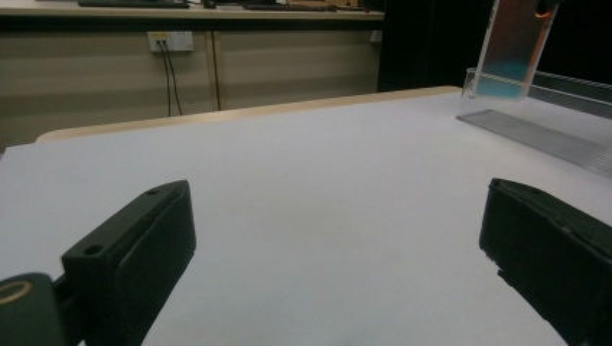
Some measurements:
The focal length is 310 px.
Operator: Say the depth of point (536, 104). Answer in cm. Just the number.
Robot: 37.6
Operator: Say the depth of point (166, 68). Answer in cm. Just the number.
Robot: 131.9
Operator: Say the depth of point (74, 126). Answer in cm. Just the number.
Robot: 124.7
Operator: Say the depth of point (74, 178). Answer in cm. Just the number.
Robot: 28.2
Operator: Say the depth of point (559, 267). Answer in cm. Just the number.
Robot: 6.9
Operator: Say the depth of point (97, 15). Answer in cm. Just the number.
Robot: 109.0
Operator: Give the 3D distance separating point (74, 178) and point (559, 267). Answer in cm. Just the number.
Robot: 34.2
